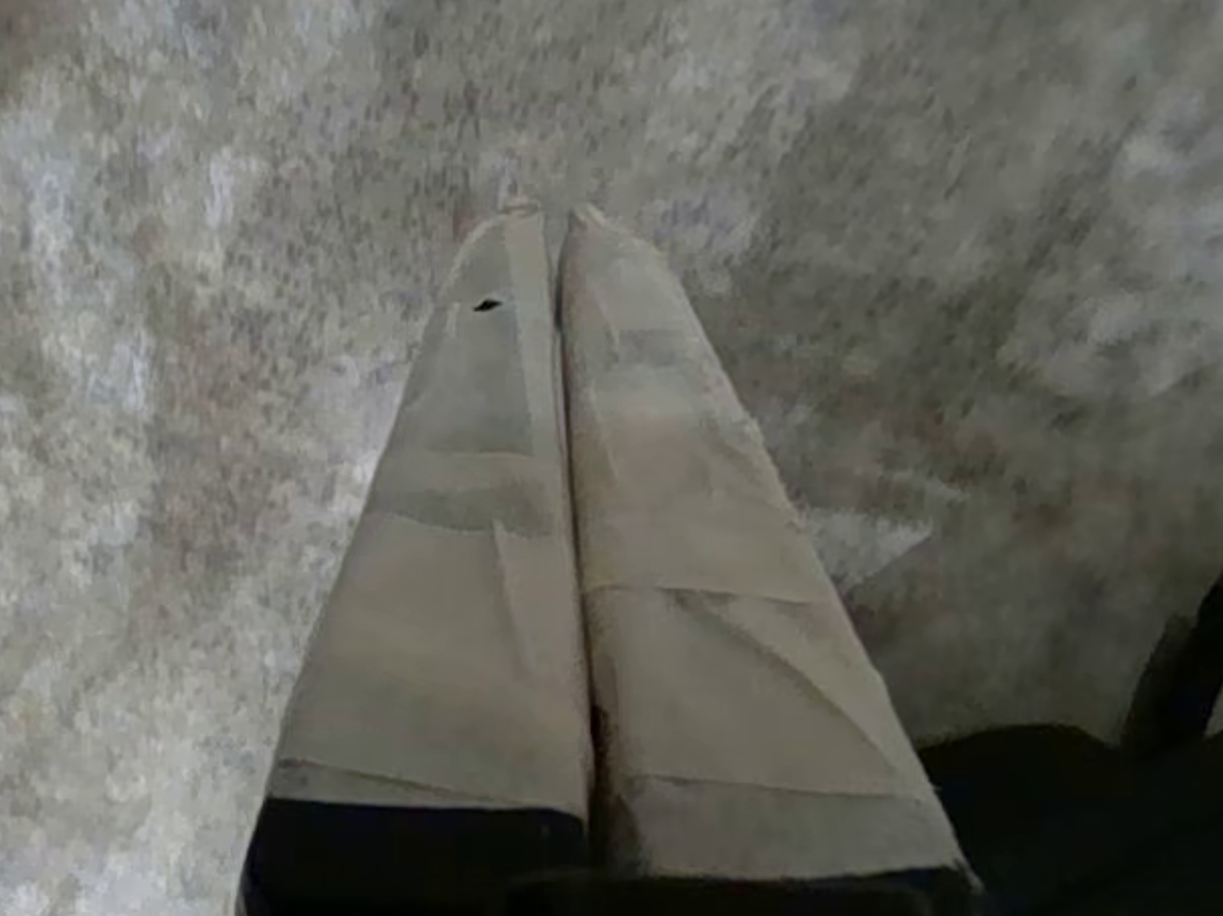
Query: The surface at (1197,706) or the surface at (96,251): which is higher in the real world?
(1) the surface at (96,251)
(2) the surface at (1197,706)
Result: (2)
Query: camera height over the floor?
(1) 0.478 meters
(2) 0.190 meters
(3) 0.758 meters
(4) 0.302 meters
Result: (1)
